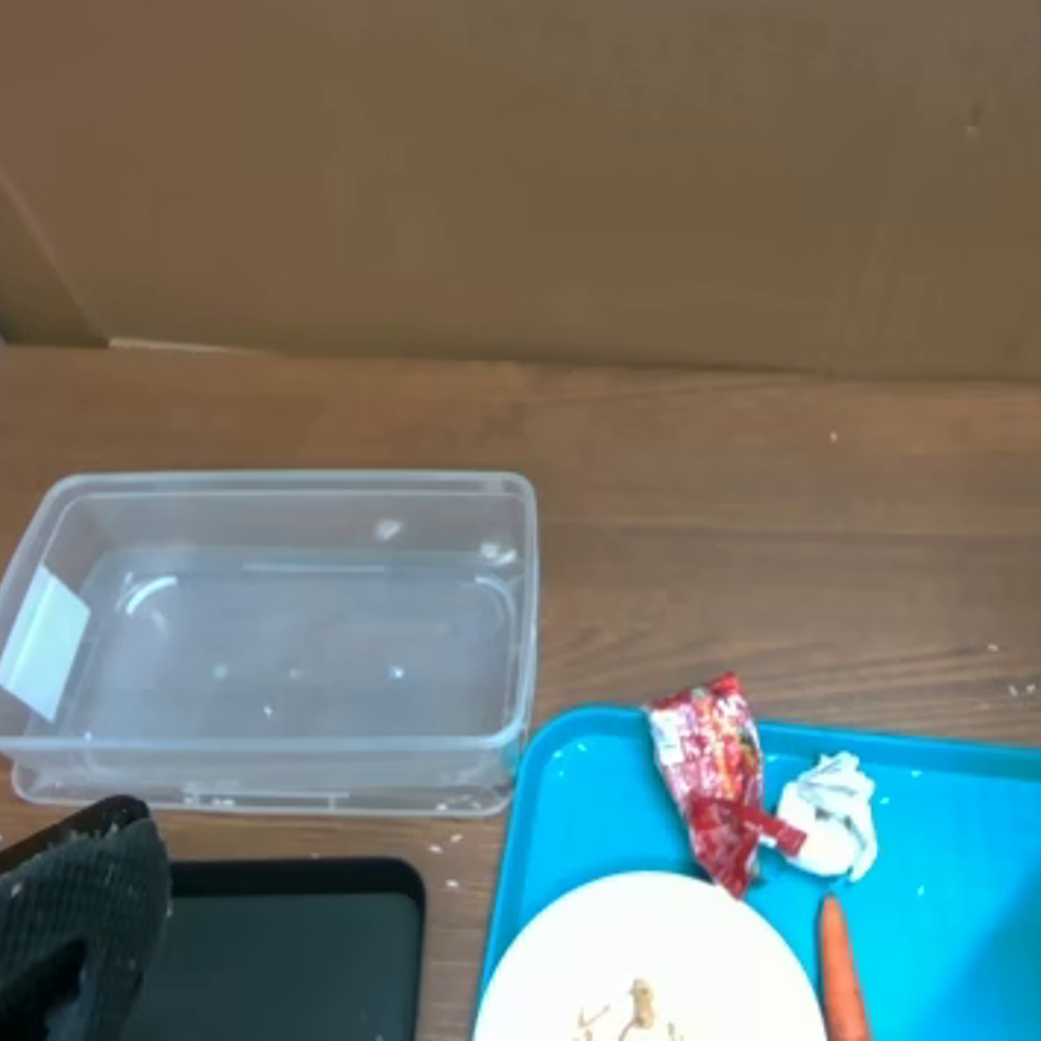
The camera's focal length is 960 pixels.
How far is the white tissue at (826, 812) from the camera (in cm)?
55.3
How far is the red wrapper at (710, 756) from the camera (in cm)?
56.7
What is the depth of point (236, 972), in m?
0.534
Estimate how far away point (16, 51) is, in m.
0.629
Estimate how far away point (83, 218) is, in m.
0.739
